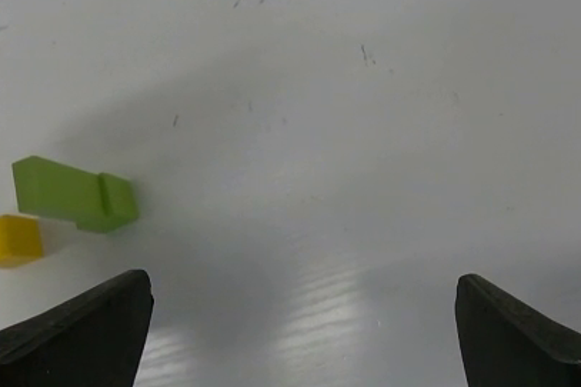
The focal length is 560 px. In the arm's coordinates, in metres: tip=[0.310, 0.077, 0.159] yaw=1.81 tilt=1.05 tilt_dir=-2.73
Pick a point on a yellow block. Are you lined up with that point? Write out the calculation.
Yellow block: at (6, 240)
Going straight down, the gripper lands at: (391, 294)
Error right in the image ≈ -0.216 m
Error up in the image ≈ 0.028 m
Image right, in the arm's axes = (cos(yaw), sin(yaw)) = (cos(1.81), sin(1.81)) = (-0.237, 0.972)
Image up, in the arm's axes = (-sin(yaw), cos(yaw)) = (-0.972, -0.237)
Move = error right * image right + error up * image up = -0.216 * (-0.237, 0.972) + 0.028 * (-0.972, -0.237) = (0.024, -0.217) m
New position = tip + move = (0.310, 0.077) + (0.024, -0.217) = (0.334, -0.140) m
Length of the move = sqrt(0.024^2 + (-0.217)^2) = 0.218 m
Lined up (within 0.02 m)? 0.218 >= 0.02, so no
